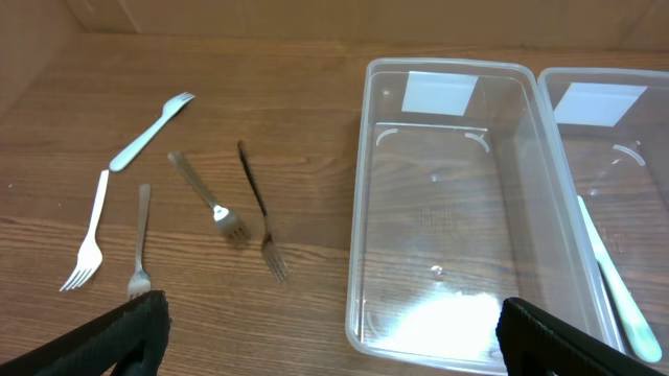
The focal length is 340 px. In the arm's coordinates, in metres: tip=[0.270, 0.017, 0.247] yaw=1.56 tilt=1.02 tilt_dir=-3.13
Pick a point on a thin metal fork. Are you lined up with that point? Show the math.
Thin metal fork: at (273, 256)
Spot straight below the gripper: (339, 375)
Gap right in the image: about -0.073 m
Gap up in the image: about 0.115 m
Image right, in the arm's axes = (cos(yaw), sin(yaw)) = (cos(1.56), sin(1.56)) = (0.011, 1.000)
Image up, in the arm's axes = (-sin(yaw), cos(yaw)) = (-1.000, 0.011)
Move = gap right * image right + gap up * image up = -0.073 * (0.011, 1.000) + 0.115 * (-1.000, 0.011) = (-0.116, -0.072) m
Target = tip + move = (0.270, 0.017) + (-0.116, -0.072) = (0.154, -0.055) m
Length of the move = sqrt((-0.116)^2 + (-0.072)^2) = 0.137 m
Lined up (within 0.02 m)? 0.137 >= 0.02, so no
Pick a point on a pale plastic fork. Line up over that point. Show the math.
Pale plastic fork: at (89, 259)
Spot straight below the gripper: (339, 375)
Gap right in the image: about -0.280 m
Gap up in the image: about 0.109 m
Image right, in the arm's axes = (cos(yaw), sin(yaw)) = (cos(1.56), sin(1.56)) = (0.011, 1.000)
Image up, in the arm's axes = (-sin(yaw), cos(yaw)) = (-1.000, 0.011)
Move = gap right * image right + gap up * image up = -0.280 * (0.011, 1.000) + 0.109 * (-1.000, 0.011) = (-0.112, -0.279) m
Target = tip + move = (0.270, 0.017) + (-0.112, -0.279) = (0.158, -0.262) m
Length of the move = sqrt((-0.112)^2 + (-0.279)^2) = 0.301 m
Lined up before the move (within 0.02 m)? 0.301 >= 0.02, so no
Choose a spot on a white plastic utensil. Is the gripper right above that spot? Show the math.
White plastic utensil: at (646, 349)
Spot straight below the gripper: (339, 375)
Gap right in the image: about 0.283 m
Gap up in the image: about 0.023 m
Image right, in the arm's axes = (cos(yaw), sin(yaw)) = (cos(1.56), sin(1.56)) = (0.011, 1.000)
Image up, in the arm's axes = (-sin(yaw), cos(yaw)) = (-1.000, 0.011)
Move = gap right * image right + gap up * image up = 0.283 * (0.011, 1.000) + 0.023 * (-1.000, 0.011) = (-0.020, 0.283) m
Target = tip + move = (0.270, 0.017) + (-0.020, 0.283) = (0.250, 0.300) m
Length of the move = sqrt((-0.020)^2 + 0.283^2) = 0.284 m
Lined up (within 0.02 m)? 0.284 >= 0.02, so no
